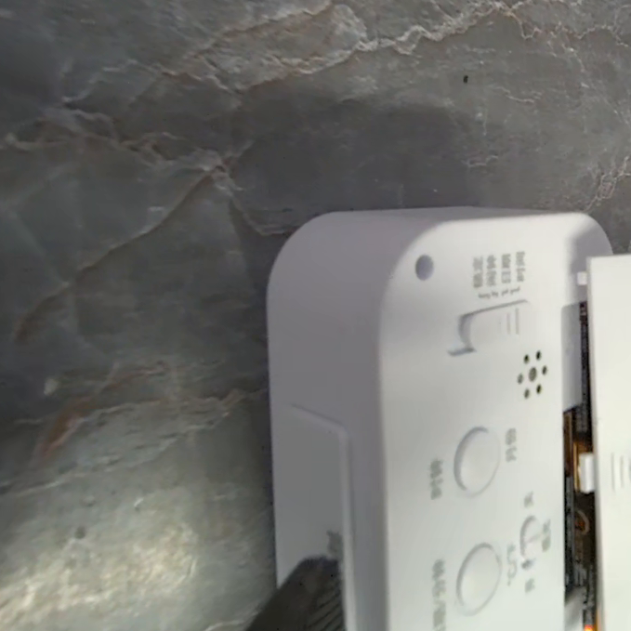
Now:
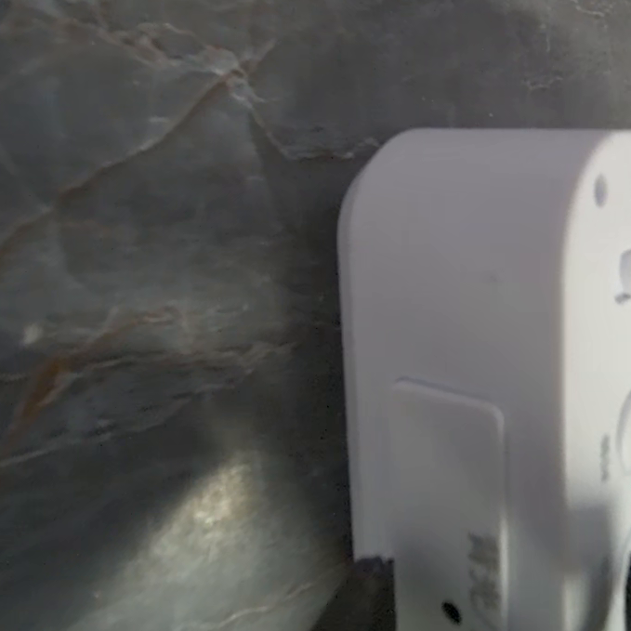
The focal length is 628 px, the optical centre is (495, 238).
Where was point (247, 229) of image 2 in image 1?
[227, 294]
